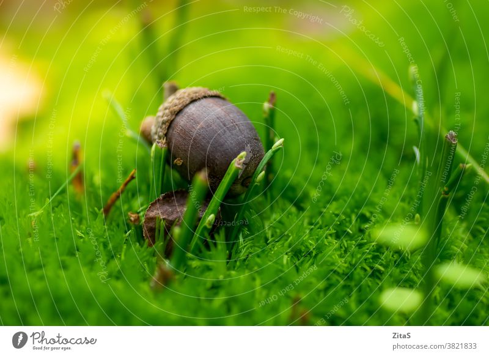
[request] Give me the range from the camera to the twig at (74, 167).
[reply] 5.7in
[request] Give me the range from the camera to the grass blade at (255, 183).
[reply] 4.8in
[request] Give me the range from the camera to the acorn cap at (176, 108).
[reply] 5.0in
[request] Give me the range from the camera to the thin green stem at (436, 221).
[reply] 4.8in
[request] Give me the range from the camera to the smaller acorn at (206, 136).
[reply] 4.8in
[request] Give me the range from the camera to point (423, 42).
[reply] 7.3in
